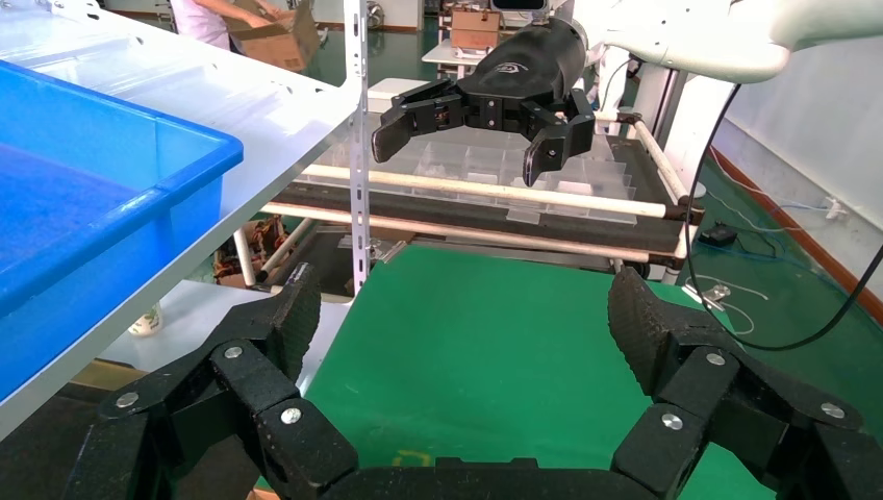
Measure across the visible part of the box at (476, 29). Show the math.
Actual span ≈ 32.5 cm
Edge pixels: (452, 28), (498, 31)
Apparent span = √((498 − 452)² + (31 − 28)²) = 46 px
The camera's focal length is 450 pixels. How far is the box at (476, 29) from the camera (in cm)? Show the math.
Depth = focal length × actual span ÷ apparent span = 450 × 32.5 ÷ 46 = 317.9 cm
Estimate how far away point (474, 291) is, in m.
0.719
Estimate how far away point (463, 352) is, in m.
0.613
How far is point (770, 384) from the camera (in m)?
0.101
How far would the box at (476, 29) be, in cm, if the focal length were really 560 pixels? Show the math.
Depth = focal length × actual span ÷ apparent span = 560 × 32.5 ÷ 46 = 395.7 cm
